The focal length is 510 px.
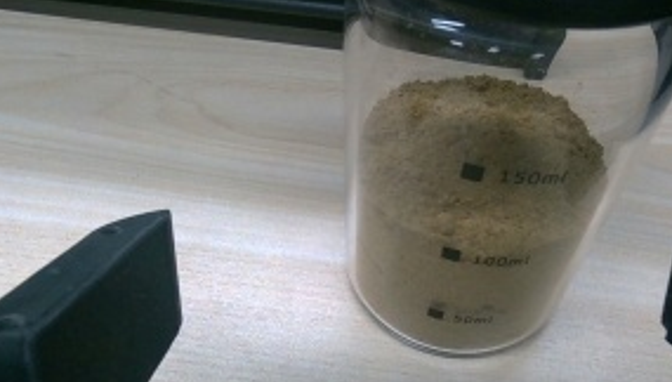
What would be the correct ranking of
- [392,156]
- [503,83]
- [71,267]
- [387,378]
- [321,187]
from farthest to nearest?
[321,187]
[387,378]
[392,156]
[503,83]
[71,267]

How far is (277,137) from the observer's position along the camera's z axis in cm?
21.5

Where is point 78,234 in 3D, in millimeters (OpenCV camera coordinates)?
(-86, 15, 177)

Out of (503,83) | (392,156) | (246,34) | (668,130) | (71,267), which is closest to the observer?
(71,267)

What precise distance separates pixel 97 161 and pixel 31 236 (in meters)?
0.039

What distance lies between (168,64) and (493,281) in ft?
0.634

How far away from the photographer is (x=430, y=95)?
3.81 inches

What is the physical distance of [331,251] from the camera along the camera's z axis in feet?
0.569

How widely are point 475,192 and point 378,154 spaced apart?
23mm

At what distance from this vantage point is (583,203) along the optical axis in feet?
0.357

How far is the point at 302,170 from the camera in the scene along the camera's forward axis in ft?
0.660

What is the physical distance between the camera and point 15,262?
17.0cm

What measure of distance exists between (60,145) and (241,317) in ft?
0.370

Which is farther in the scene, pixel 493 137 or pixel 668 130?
pixel 668 130

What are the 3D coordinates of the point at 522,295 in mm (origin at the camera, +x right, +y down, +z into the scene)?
(48, 27, 129)

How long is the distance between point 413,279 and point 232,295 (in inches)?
2.41

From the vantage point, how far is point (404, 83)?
0.098 meters

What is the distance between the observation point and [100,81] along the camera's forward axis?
0.792 ft

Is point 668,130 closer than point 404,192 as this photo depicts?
No

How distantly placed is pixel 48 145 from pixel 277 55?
109 millimetres

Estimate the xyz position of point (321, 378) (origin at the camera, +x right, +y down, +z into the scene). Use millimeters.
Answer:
(-4, 52, 142)

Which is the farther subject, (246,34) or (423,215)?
(246,34)

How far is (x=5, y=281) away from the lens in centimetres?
16.5
